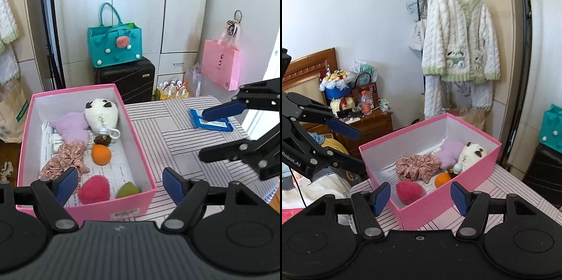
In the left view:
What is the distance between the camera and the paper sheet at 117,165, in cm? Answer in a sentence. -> From where the picture was taken, the paper sheet at 117,165 is about 39.7 centimeters away.
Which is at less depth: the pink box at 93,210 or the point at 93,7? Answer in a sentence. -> Between the pink box at 93,210 and the point at 93,7, the one closer to the camera is the pink box at 93,210.
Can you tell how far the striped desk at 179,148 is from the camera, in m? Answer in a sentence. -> Measured from the camera, the striped desk at 179,148 is 0.456 meters away.
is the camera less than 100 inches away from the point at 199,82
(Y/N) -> Y
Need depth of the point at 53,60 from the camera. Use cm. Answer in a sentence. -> In this image, the depth of the point at 53,60 is roughly 116.8 centimeters.
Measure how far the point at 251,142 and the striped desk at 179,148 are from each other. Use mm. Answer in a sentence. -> The 3D distance between the point at 251,142 and the striped desk at 179,148 comes to 312 millimeters.
